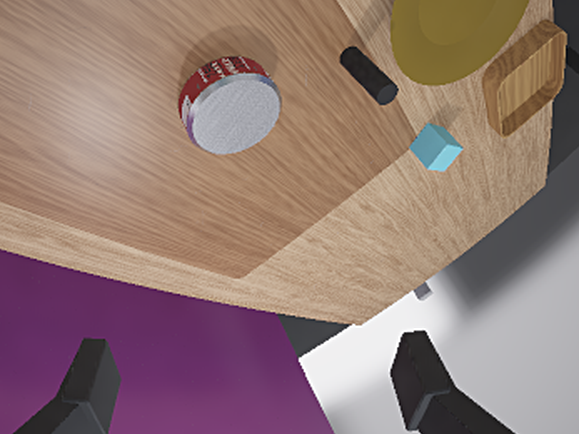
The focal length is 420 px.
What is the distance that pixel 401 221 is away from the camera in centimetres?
74.3

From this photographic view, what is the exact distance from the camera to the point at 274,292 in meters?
0.741

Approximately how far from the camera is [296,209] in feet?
1.820

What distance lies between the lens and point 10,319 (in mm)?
559

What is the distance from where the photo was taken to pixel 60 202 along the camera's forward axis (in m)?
0.362

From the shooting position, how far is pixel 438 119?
0.540 m

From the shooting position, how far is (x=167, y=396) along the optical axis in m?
0.752

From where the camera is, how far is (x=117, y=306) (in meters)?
0.801

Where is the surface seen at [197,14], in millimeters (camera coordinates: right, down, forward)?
(-66, -151, 283)
